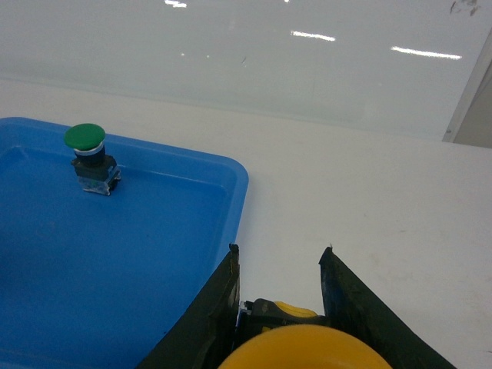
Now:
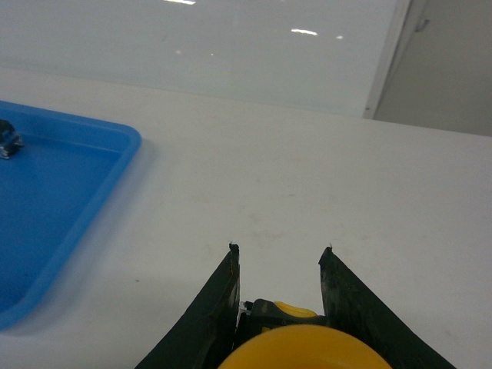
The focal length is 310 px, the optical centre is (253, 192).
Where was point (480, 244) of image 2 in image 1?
out of view
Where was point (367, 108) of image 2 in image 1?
[449, 131]
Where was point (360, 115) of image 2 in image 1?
[440, 138]
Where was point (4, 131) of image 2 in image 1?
[110, 168]
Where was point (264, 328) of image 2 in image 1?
on the gripper
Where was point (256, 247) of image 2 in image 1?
[386, 293]
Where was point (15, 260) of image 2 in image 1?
[147, 315]
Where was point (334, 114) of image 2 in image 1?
[415, 138]
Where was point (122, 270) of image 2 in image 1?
hidden
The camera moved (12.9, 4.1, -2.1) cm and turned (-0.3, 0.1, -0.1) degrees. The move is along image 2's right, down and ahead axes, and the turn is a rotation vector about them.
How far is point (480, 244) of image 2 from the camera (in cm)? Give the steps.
Same point in image 1: out of view, so can't triangulate
Depth by eye ≈ 37.3 cm
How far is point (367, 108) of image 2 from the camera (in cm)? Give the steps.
Same point in image 1: (449, 131)
Lens distortion: small
With the camera's turn undone = (449, 131) rotated by (0.3, -0.1, 0.1) degrees = (449, 130)
Disparity in x = 449 - 367 = 82 px
Pixels from centre = 449 - 253 = 196 px
Depth = (focal length * move right - pixels from centre * move ahead) / disparity = (310 * 12.9 - 196 * (-2.1)) / 82 = (3999 - (-411.6)) / 82 = 4410.6 / 82 = 53.8 cm
